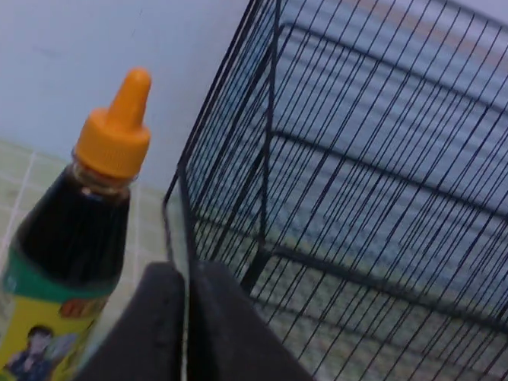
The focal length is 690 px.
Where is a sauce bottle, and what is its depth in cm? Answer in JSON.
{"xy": [65, 255], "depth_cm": 30.9}
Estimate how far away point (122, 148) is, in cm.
29.9
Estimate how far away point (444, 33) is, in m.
0.565
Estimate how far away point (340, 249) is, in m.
0.639
